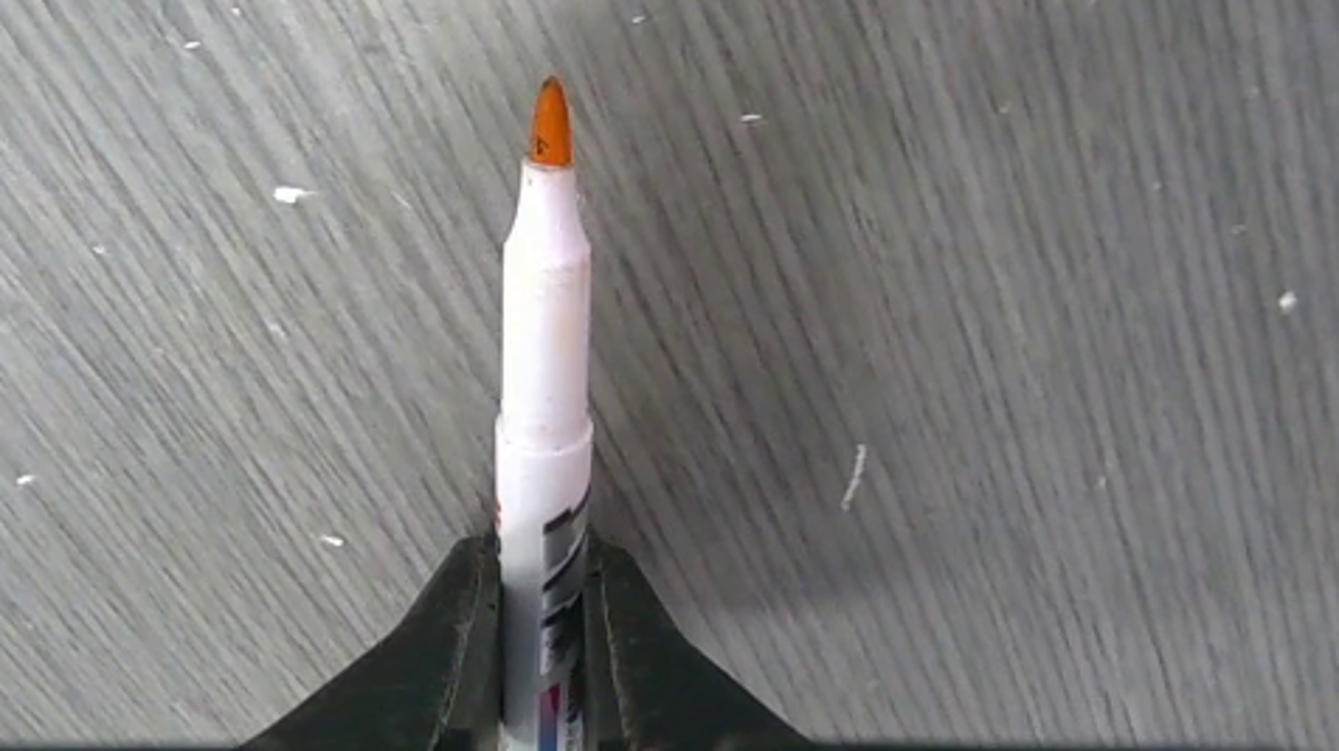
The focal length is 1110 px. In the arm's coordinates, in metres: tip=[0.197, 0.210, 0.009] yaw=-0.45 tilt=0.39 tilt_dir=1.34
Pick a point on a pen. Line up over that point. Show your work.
Pen: at (547, 428)
Where the gripper would land: (543, 560)
Error right in the picture ≈ 0.003 m
Error up in the picture ≈ 0.031 m
Picture right, in the arm's axes = (cos(yaw), sin(yaw)) = (cos(-0.45), sin(-0.45)) = (0.900, -0.435)
Picture up, in the arm's axes = (-sin(yaw), cos(yaw)) = (0.435, 0.900)
Move = error right × picture right + error up × picture up = 0.003 × (0.900, -0.435) + 0.031 × (0.435, 0.900) = (0.016, 0.027) m
Target = tip + move = (0.197, 0.210) + (0.016, 0.027) = (0.213, 0.237) m
Distance to move = √(0.016² + 0.027²) = 0.031 m
Lined up already (within 0.02 m)? 0.031 ≥ 0.02, so no
